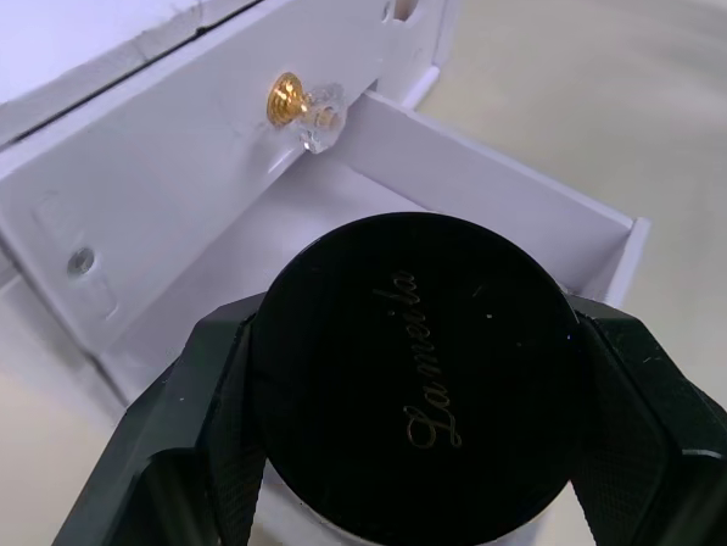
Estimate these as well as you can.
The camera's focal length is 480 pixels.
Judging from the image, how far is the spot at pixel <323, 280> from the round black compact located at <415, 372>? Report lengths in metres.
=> 0.020 m
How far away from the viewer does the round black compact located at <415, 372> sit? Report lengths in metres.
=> 0.072 m
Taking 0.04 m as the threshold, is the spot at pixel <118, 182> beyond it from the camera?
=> Yep
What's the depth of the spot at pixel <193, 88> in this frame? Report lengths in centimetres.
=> 9.7 cm
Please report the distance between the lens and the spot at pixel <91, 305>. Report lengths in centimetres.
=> 9.3 cm
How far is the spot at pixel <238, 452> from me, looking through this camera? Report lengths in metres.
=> 0.067 m
